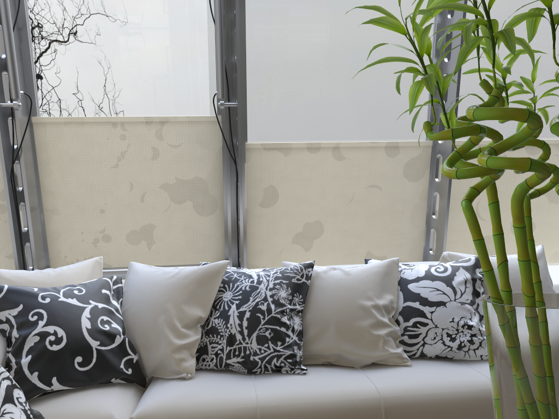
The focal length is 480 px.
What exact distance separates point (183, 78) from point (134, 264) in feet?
5.14

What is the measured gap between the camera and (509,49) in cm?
71

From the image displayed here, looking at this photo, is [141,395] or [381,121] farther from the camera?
[381,121]

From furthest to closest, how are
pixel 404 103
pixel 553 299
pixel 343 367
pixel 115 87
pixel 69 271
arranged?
pixel 404 103 > pixel 115 87 > pixel 69 271 > pixel 343 367 > pixel 553 299

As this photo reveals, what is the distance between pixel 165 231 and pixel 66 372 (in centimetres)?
188

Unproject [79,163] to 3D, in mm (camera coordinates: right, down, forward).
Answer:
(-1422, -324, 3442)

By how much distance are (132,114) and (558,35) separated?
3257 mm

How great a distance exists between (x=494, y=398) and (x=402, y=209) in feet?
9.86

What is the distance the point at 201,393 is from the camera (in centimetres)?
182

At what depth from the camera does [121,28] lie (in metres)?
3.33

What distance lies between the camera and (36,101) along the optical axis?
3.36 m

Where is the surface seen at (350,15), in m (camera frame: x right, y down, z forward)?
(0.51, -1.40, 3.49)

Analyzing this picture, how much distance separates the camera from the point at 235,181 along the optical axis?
3647 millimetres

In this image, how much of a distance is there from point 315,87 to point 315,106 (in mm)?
142

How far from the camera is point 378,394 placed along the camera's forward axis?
5.95ft

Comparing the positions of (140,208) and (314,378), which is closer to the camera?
(314,378)

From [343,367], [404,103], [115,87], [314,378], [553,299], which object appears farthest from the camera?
[404,103]

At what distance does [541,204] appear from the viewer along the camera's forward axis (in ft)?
13.0

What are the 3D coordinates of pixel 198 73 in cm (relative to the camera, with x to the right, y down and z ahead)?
(-58, -97, 346)

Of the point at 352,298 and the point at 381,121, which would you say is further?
the point at 381,121

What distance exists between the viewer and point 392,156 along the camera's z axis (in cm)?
371

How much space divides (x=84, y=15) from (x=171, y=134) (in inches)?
38.2

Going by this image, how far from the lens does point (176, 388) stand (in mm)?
1867
